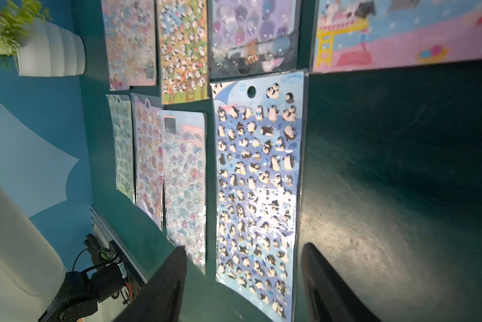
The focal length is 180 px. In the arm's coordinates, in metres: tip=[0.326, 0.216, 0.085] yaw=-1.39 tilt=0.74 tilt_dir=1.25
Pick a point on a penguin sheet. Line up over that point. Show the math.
Penguin sheet: at (257, 105)
Where the gripper would land: (298, 212)
Offset right in the picture ≈ -0.040 m
Offset up in the picture ≈ 0.083 m
Picture right, in the arm's axes = (cos(yaw), sin(yaw)) = (cos(-1.39), sin(-1.39)) = (0.180, -0.984)
Picture up, in the arm's axes = (-sin(yaw), cos(yaw)) = (0.984, 0.180)
Move = offset right × picture right + offset up × picture up = -0.040 × (0.180, -0.984) + 0.083 × (0.984, 0.180) = (0.074, 0.054) m
Goal = tip + move = (0.326, 0.216) + (0.074, 0.054) = (0.400, 0.270) m
Distance to move = √(0.074² + 0.054²) = 0.092 m
Lined up already (within 0.02 m)? 0.092 ≥ 0.02, so no
